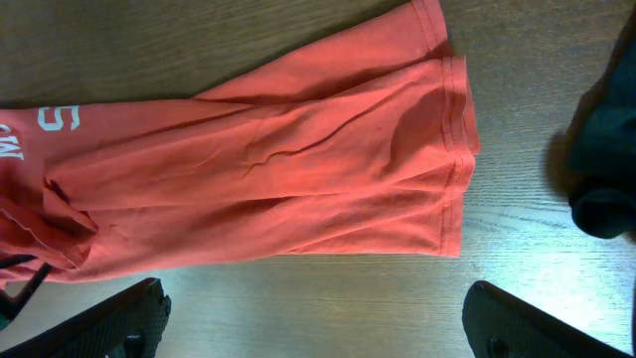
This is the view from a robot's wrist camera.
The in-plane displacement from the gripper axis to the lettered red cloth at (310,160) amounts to 0.5 cm to the left and 2.1 cm down.
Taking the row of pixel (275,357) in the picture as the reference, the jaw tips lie above it.
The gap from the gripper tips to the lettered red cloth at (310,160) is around 16.5 cm.
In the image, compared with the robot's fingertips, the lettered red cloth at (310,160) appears higher.
